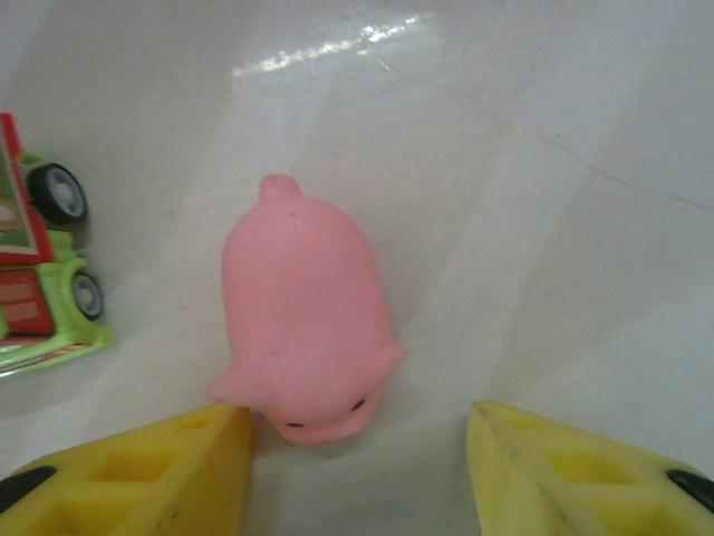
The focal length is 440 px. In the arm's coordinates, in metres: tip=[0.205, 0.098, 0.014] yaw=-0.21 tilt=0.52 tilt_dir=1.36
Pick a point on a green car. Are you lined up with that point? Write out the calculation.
Green car: at (44, 290)
Going straight down, the gripper lands at: (361, 424)
Gap right in the image ~ -0.060 m
Gap up in the image ~ 0.028 m
Image right, in the arm's axes = (cos(yaw), sin(yaw)) = (cos(-0.21), sin(-0.21)) = (0.978, -0.208)
Image up, in the arm's axes = (-sin(yaw), cos(yaw)) = (0.208, 0.978)
Move = gap right * image right + gap up * image up = -0.060 * (0.978, -0.208) + 0.028 * (0.208, 0.978) = (-0.053, 0.040) m
Target = tip + move = (0.205, 0.098) + (-0.053, 0.040) = (0.152, 0.138) m
Length of the move = sqrt((-0.053)**2 + 0.040**2) = 0.066 m
Lined up (within 0.02 m)? 0.066 >= 0.02, so no
